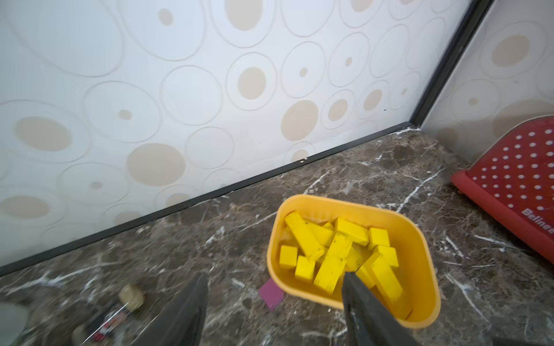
you're the gripper. is the short yellow block at (349, 228) less than 0.6 meters from your fingertips?
Answer:
Yes
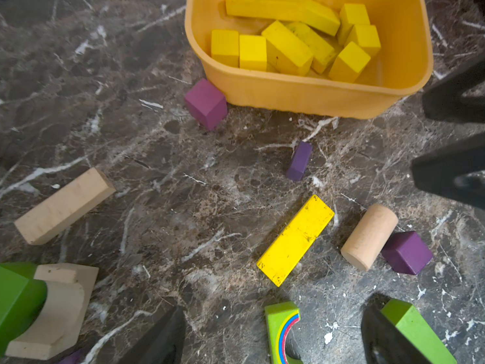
you're the gripper. is the yellow bar at (283, 254) less than 0.05 meters from your fingertips?
Answer:
No
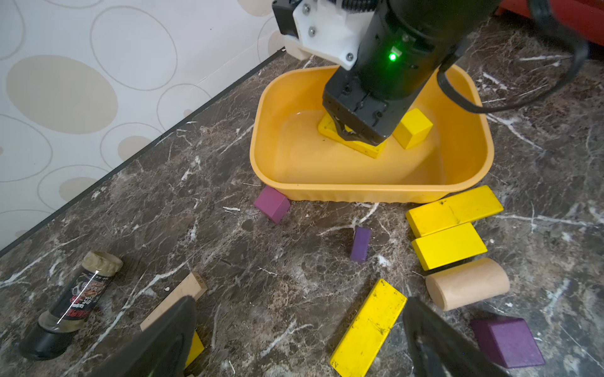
you're the gripper. is the yellow bar at (359, 346) less than 0.3 meters from your fingertips?
Answer:
Yes
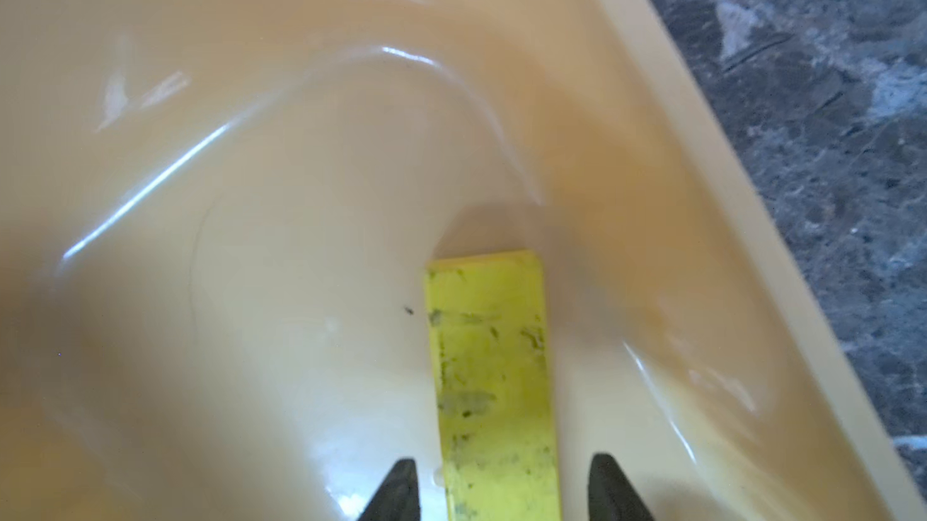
you're the gripper. is the yellow block at (481, 292) less than 0.019 meters from your fingertips?
Answer:
No
